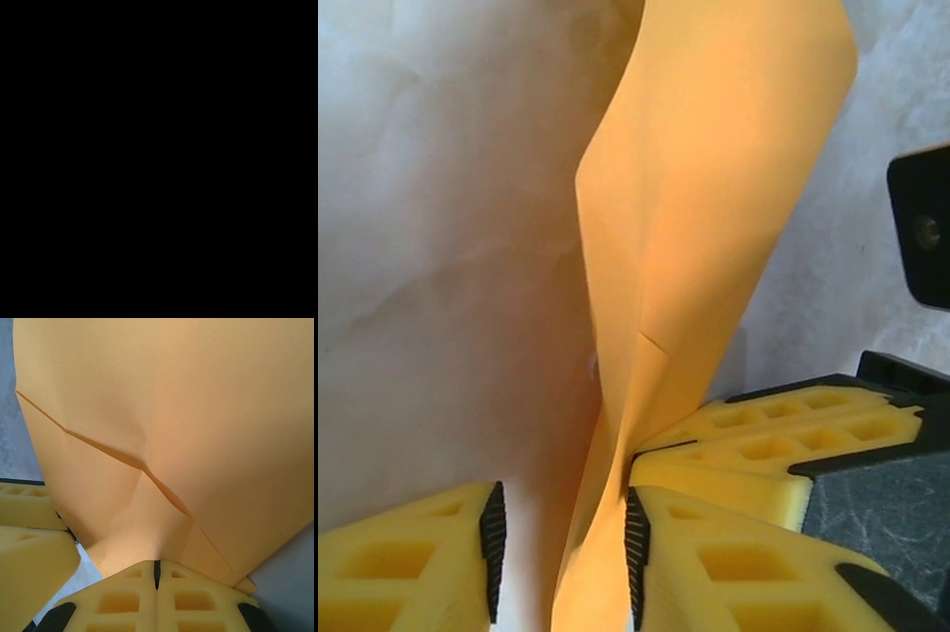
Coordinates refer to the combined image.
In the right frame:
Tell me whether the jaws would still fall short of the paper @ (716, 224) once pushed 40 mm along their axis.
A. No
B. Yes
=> B.
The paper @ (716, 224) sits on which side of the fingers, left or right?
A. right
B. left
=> A.
